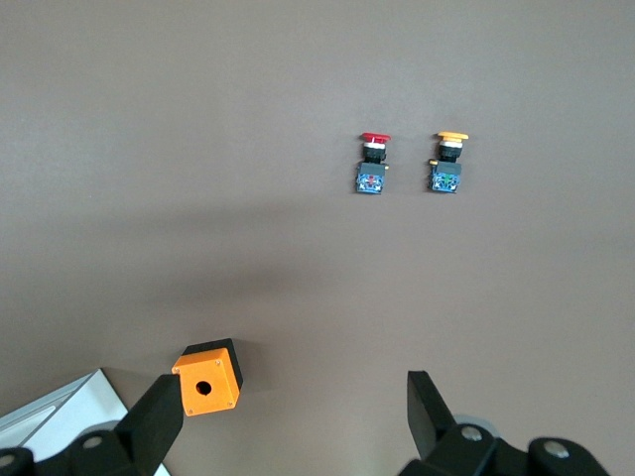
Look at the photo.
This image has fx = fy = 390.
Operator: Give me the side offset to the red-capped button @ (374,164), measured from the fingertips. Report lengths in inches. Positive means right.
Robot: 3
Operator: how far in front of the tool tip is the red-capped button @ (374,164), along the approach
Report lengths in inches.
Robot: 14
